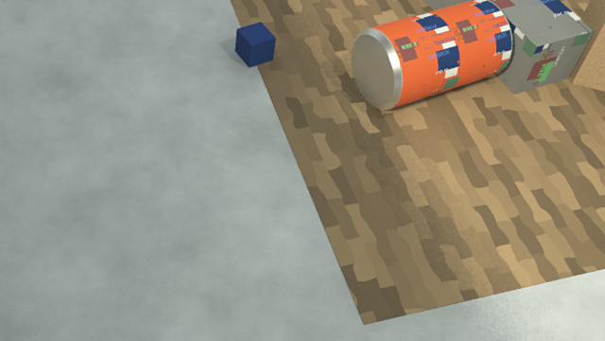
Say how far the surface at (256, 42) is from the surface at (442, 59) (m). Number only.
0.150
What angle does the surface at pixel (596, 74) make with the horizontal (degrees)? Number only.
90
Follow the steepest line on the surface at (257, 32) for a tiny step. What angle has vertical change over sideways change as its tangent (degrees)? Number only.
0
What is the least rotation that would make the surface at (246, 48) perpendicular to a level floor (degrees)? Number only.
0
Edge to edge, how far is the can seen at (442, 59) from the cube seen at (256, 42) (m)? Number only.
0.064
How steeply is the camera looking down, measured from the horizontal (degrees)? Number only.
48
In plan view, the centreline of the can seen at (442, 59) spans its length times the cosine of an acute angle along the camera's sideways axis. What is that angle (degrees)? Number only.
30
